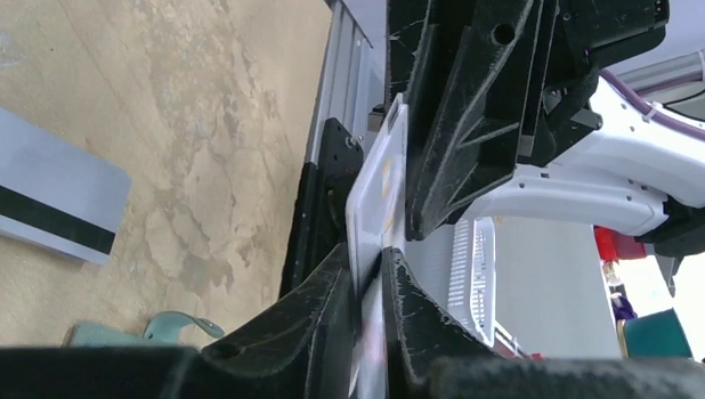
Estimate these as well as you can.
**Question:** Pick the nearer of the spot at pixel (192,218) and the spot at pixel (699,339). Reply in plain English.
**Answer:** Weighing the spot at pixel (192,218) against the spot at pixel (699,339) for camera distance, the nearer is the spot at pixel (192,218).

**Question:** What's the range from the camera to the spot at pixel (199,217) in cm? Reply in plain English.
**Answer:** Along the camera's viewing axis, the spot at pixel (199,217) is 35 cm out.

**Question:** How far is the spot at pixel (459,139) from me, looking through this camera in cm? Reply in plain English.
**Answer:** The range from the camera to the spot at pixel (459,139) is 17 cm.

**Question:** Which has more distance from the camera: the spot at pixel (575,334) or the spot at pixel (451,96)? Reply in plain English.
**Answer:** Of the two, the spot at pixel (451,96) and the spot at pixel (575,334), the farther is the spot at pixel (575,334).

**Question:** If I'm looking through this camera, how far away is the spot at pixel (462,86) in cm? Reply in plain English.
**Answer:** The range from the camera to the spot at pixel (462,86) is 17 cm.

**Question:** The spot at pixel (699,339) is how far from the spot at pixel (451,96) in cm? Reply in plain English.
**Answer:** The spot at pixel (451,96) and the spot at pixel (699,339) sit about 282 cm from each other.

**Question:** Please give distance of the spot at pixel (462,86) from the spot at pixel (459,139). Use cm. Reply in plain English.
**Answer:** The spot at pixel (462,86) and the spot at pixel (459,139) are 2 cm apart.

